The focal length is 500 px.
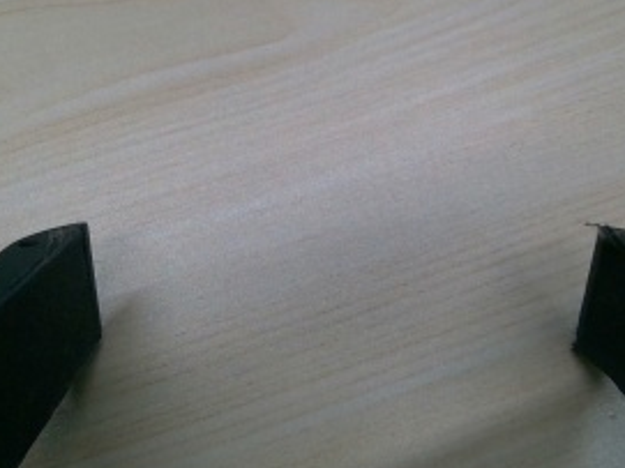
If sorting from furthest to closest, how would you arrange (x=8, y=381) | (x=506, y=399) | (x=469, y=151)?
(x=469, y=151), (x=506, y=399), (x=8, y=381)

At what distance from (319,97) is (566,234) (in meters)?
0.064

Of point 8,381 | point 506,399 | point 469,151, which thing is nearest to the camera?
point 8,381

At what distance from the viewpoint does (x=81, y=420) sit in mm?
91

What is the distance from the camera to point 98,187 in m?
0.112

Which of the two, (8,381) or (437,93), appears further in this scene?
(437,93)

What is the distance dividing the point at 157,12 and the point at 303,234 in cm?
7.9

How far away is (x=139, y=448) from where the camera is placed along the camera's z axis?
0.090 meters

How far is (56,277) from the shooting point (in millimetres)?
72

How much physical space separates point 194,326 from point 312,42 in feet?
0.261

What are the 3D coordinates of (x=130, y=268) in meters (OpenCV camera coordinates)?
(-0.038, 0.007, 0.104)

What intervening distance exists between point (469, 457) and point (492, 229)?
0.046 meters

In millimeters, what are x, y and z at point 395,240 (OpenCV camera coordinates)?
(18, 1, 108)

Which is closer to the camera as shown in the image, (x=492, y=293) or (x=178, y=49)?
(x=492, y=293)

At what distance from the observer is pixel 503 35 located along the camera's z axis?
13.4 cm

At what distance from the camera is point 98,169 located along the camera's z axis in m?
0.113

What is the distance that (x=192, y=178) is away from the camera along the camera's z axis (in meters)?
0.113

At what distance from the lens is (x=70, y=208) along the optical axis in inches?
4.30

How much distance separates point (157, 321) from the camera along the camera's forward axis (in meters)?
0.099

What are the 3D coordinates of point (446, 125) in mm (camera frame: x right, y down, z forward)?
(32, -26, 121)

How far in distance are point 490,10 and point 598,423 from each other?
10.6 centimetres

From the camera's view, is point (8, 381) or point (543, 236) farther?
point (543, 236)

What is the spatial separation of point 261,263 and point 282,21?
0.070 m
